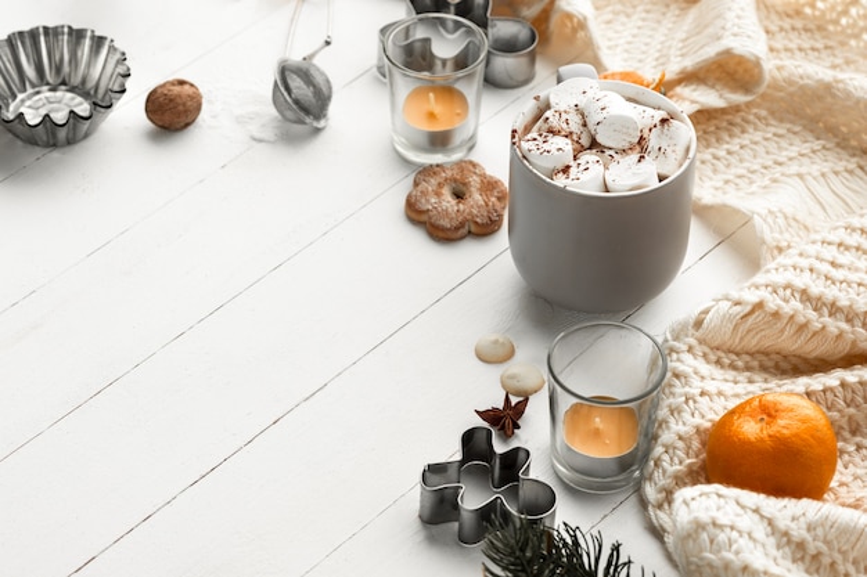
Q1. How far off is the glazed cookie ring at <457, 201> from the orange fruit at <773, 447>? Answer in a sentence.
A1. They're about 0.249 m apart.

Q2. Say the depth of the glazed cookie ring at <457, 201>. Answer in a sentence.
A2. It's about 1.006 m away.

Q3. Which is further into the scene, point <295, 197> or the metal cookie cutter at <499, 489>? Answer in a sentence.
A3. Point <295, 197> is further away.

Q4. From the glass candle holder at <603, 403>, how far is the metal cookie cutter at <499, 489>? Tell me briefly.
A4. Best guess: 0.069 m.

